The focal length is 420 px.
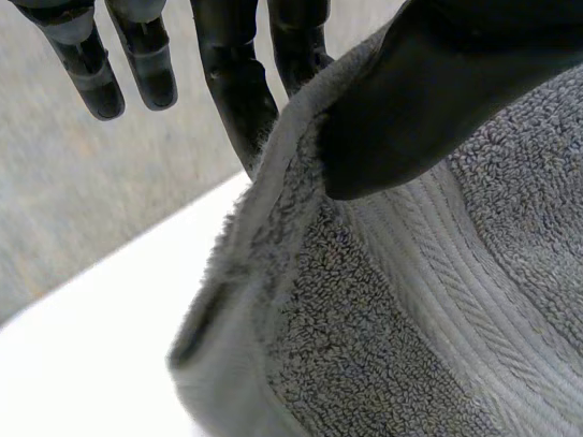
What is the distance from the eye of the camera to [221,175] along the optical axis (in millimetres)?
544

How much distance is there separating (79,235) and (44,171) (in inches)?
3.90

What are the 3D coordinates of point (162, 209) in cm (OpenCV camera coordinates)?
(-16.2, -1.1, 52.8)

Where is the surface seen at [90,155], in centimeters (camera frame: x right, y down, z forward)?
(-28.1, -8.9, 58.4)

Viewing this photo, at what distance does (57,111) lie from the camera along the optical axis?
0.55 metres

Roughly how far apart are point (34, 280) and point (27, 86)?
0.829 ft

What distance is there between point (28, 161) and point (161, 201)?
188 mm

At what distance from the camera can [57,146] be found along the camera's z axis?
563mm

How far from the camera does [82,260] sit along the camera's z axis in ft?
1.89

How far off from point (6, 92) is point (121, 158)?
0.16m

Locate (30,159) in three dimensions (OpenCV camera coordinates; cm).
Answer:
(-34.8, -7.9, 55.3)

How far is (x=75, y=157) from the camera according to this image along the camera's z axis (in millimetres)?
577

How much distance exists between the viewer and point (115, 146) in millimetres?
594

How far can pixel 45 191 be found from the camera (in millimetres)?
573

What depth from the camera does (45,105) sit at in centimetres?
54.2

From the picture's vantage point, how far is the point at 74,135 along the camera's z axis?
56.9cm
